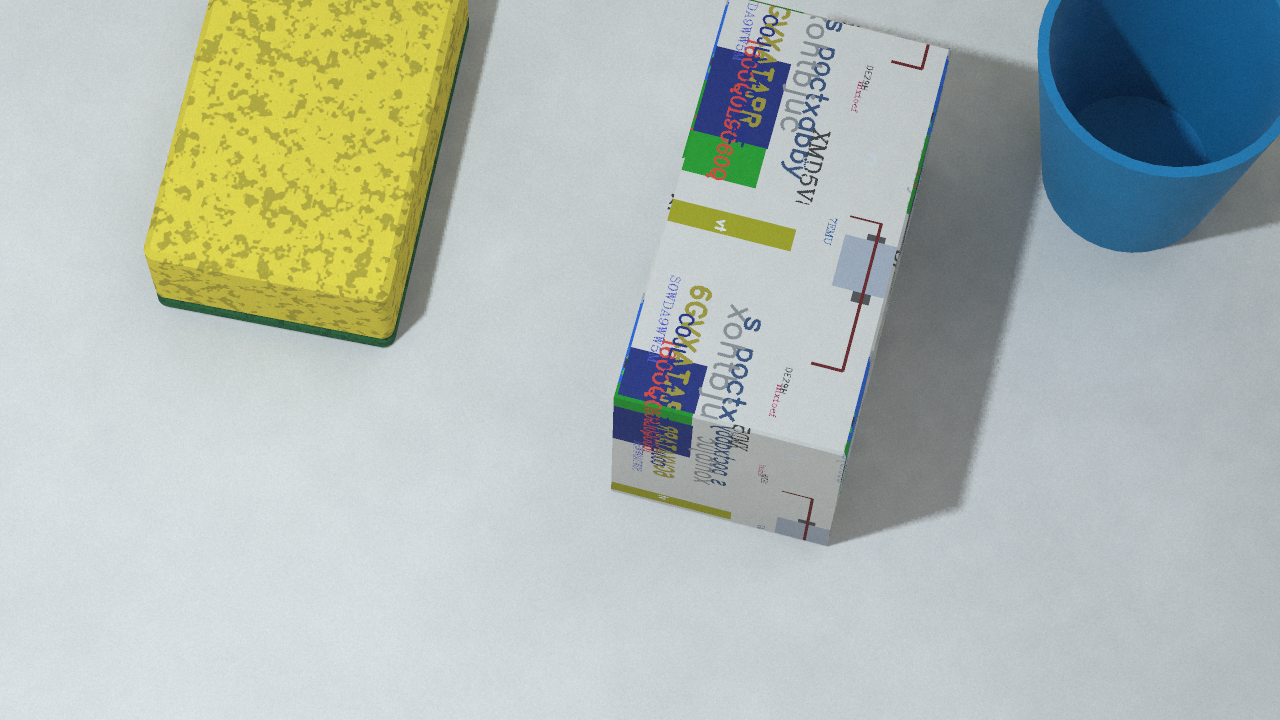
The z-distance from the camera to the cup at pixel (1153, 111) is 1.03 m.
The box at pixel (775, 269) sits 0.93 m from the camera.
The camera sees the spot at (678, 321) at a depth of 0.93 m.
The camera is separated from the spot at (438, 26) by 1.00 m.
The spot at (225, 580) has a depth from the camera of 0.98 m.
